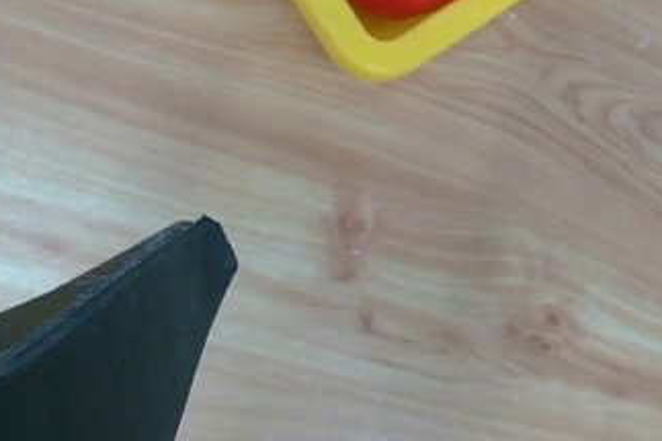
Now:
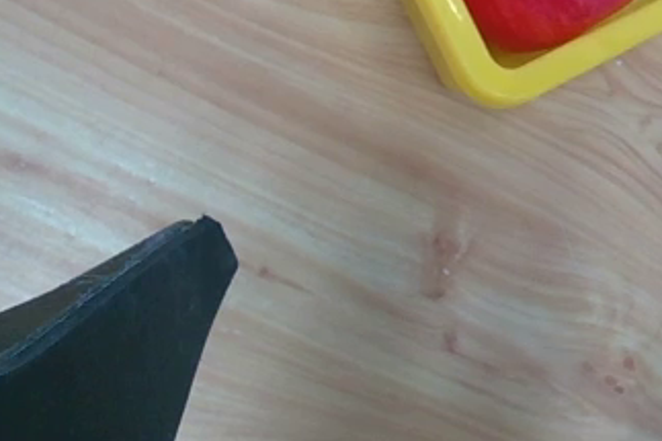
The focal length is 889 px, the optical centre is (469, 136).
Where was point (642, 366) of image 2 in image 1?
[567, 320]
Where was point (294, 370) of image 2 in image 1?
[205, 372]
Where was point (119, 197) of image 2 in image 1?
out of view
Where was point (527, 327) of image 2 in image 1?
[444, 296]
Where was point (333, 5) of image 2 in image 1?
out of view
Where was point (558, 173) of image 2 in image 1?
[460, 136]
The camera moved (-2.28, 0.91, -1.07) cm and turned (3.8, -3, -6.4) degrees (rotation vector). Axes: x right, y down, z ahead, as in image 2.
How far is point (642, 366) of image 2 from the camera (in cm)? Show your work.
Same point in image 1: (567, 320)
Lens distortion: small
Without the rotation = (567, 320) rotated by (-3.8, 3, 6.4) degrees = (591, 396)
Shift in x = 591 − 642 = -51 px
Pixels from centre = 591 − 469 = 122 px
Depth = (focal length × move right − pixels from centre × move ahead) / shift = (889 × (-2.28) − 122 × (-1.07)) / (-51) = (-2026.92 − (-130.54)) / (-51) = -1896.38 / (-51) = 37.2 cm
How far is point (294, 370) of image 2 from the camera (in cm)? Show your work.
Same point in image 1: (205, 372)
Lens distortion: small
Without the rotation = (205, 372) rotated by (-3.8, 3, 6.4) degrees = (223, 403)
Shift in x = 223 − 294 = -71 px
Pixels from centre = 223 − 469 = -246 px
Depth = (focal length × move right − pixels from centre × move ahead) / shift = (889 × (-2.28) − (-246) × (-1.07)) / (-71) = (-2026.92 − 263.22) / (-71) = -2290.14 / (-71) = 32.3 cm
